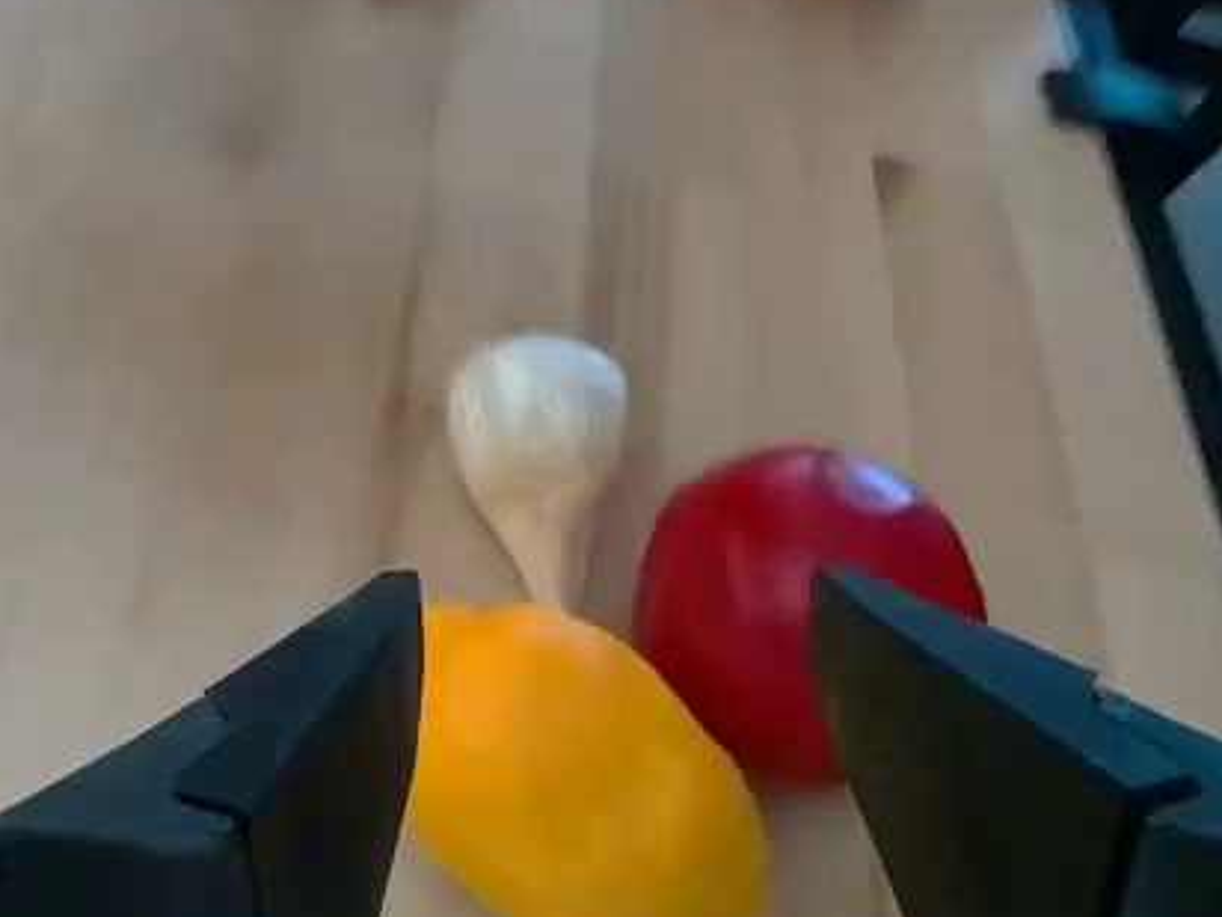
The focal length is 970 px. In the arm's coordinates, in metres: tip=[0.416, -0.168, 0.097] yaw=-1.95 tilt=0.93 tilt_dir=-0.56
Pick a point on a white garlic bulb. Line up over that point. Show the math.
White garlic bulb: pixel (541, 428)
Going straight down, the gripper lands at: (508, 754)
Gap right in the image ≈ 0.009 m
Gap up in the image ≈ 0.070 m
Image right, in the arm's axes = (cos(yaw), sin(yaw)) = (cos(-1.95), sin(-1.95)) = (-0.370, -0.929)
Image up, in the arm's axes = (-sin(yaw), cos(yaw)) = (0.929, -0.370)
Move = gap right × image right + gap up × image up = 0.009 × (-0.370, -0.929) + 0.070 × (0.929, -0.370) = (0.062, -0.034) m
Goal = tip + move = (0.416, -0.168) + (0.062, -0.034) = (0.478, -0.202) m
Distance to move = √(0.062² + (-0.034)²) = 0.071 m
Lined up already (within 0.02 m)? 0.071 ≥ 0.02, so no
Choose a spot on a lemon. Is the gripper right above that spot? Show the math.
Lemon: pixel (588, 787)
Going straight down, the gripper lands at: (508, 754)
Gap right in the image ≈ 0.013 m
Gap up in the image ≈ -0.006 m
Image right, in the arm's axes = (cos(yaw), sin(yaw)) = (cos(-1.95), sin(-1.95)) = (-0.370, -0.929)
Image up, in the arm's axes = (-sin(yaw), cos(yaw)) = (0.929, -0.370)
Move = gap right × image right + gap up × image up = 0.013 × (-0.370, -0.929) + (-0.006) × (0.929, -0.370) = (-0.010, -0.010) m
Goal = tip + move = (0.416, -0.168) + (-0.010, -0.010) = (0.406, -0.178) m
Distance to move = √((-0.010)² + (-0.010)²) = 0.014 m
Lined up (within 0.02 m)? 0.014 < 0.02, so yes
